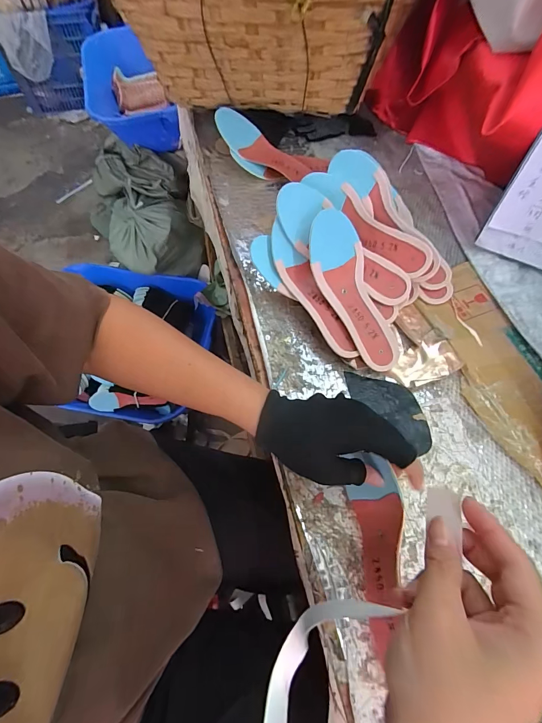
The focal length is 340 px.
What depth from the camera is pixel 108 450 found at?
0.386 m

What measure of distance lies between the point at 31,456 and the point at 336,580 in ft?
0.922

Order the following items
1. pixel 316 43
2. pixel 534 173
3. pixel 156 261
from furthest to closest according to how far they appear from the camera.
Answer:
1. pixel 156 261
2. pixel 316 43
3. pixel 534 173

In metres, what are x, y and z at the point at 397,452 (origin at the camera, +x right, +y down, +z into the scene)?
(0.103, 0.075, 0.276)

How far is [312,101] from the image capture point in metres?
0.560

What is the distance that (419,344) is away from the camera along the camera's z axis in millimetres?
440

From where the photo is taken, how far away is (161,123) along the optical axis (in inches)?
39.39

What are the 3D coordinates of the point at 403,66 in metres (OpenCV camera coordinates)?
(0.244, -0.540, 0.619)

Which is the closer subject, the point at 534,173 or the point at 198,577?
the point at 198,577

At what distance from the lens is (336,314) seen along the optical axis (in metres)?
0.421

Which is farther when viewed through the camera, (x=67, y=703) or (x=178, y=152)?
(x=178, y=152)

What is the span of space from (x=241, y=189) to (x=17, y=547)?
55.9 cm

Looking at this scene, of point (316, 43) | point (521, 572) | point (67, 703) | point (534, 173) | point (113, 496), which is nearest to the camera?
point (521, 572)

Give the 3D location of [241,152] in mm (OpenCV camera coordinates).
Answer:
(-51, -355, 575)

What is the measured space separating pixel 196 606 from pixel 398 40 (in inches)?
35.79

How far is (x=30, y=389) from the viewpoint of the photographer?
27.2 cm

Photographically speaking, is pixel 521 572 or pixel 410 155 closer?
pixel 521 572

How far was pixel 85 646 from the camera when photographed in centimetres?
27.5

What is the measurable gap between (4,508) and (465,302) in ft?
1.756

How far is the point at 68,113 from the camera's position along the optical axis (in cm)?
201.3

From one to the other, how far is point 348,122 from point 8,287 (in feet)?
2.097

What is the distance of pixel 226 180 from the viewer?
0.581 meters

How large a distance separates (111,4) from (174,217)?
1710mm
